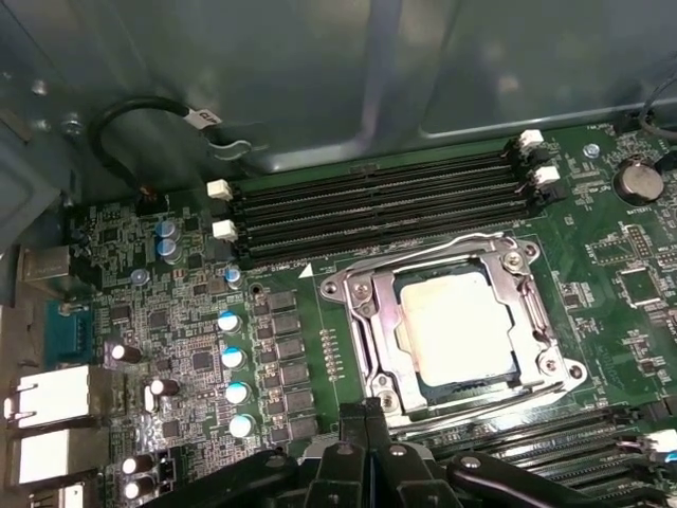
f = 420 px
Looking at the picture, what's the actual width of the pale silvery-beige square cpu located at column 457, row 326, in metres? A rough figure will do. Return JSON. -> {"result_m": 0.05}
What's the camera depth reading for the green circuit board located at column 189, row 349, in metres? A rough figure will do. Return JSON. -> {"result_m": 0.18}
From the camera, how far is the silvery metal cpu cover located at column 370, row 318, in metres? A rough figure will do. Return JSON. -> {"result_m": 0.18}
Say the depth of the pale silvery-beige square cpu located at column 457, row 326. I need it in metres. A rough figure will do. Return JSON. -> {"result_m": 0.17}
